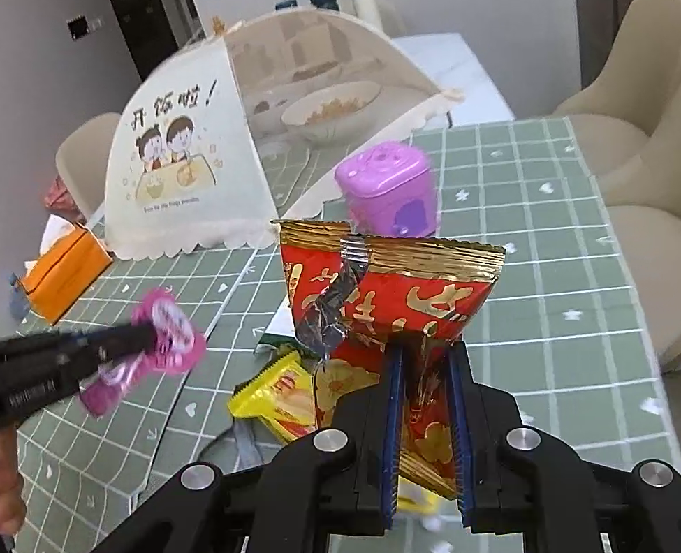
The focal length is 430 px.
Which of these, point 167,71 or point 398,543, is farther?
point 167,71

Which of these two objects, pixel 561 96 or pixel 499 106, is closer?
pixel 499 106

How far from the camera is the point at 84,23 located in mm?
2327

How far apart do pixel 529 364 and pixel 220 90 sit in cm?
51.5

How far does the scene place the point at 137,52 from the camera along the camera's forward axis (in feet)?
10.051

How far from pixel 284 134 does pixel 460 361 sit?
64.9 centimetres

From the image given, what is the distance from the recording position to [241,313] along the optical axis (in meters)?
0.463

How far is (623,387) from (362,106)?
0.543 meters

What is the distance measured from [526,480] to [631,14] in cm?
139.1

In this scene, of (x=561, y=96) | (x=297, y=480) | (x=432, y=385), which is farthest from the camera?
(x=561, y=96)

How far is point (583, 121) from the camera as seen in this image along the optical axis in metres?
1.091

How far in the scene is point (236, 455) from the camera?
1.112ft

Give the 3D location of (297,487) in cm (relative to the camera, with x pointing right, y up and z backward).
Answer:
(-0.9, -3.7, -6.9)

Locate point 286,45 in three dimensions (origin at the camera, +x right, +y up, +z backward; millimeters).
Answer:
(-114, 411, -699)

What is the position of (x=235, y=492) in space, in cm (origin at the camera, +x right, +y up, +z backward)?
(-2.2, -4.2, -7.6)

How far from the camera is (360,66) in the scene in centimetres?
70.2

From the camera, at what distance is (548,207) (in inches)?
16.77

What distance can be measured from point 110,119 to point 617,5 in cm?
195.3

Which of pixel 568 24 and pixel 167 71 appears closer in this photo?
pixel 167 71

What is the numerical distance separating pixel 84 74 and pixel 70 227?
2602 mm

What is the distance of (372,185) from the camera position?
15.51 inches

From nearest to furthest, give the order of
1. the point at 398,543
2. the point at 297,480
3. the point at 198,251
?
the point at 297,480, the point at 398,543, the point at 198,251

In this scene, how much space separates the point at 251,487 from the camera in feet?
0.253
